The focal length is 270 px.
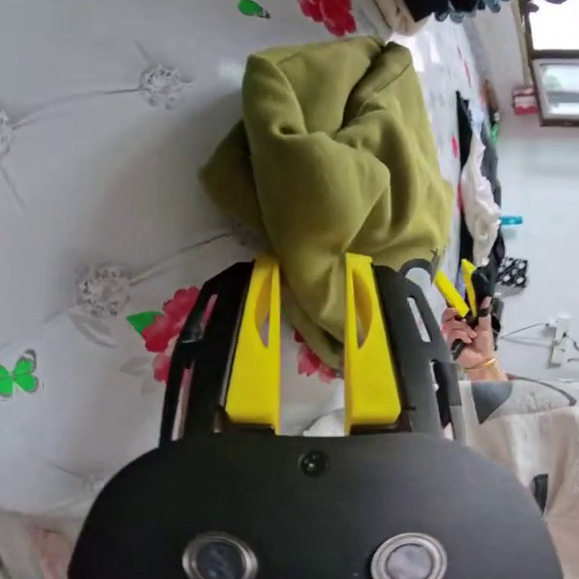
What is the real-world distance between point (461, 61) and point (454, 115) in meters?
0.607

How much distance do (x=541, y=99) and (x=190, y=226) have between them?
2904mm

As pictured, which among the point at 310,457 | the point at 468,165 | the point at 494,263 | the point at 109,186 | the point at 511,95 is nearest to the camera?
the point at 310,457

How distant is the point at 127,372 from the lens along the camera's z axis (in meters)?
0.188

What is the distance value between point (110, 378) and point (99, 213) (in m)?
0.121

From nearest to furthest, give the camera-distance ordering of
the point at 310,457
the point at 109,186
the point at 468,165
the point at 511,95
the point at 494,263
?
1. the point at 310,457
2. the point at 109,186
3. the point at 468,165
4. the point at 494,263
5. the point at 511,95

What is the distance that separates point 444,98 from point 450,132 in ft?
0.402

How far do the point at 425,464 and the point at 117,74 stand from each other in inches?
10.67

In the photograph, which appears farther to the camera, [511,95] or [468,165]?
[511,95]

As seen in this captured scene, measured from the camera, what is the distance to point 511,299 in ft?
5.991

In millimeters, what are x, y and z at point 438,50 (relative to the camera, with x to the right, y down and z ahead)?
(513, -841, 602)

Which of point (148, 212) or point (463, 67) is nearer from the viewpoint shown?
point (148, 212)

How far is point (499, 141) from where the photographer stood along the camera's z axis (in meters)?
1.900

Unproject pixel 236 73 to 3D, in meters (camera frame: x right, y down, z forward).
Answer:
(-0.057, -0.200, 0.200)

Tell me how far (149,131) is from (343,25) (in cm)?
36.5

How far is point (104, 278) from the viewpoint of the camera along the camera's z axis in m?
0.171

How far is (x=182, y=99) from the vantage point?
6.99 inches

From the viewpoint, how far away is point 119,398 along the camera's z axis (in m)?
0.185

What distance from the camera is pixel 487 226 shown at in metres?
0.863

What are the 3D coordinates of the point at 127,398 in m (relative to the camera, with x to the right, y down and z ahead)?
(-0.131, 0.090, 0.188)

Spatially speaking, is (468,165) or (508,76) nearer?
(468,165)

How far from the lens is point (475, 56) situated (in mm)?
1262

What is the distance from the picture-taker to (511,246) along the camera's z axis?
1860mm
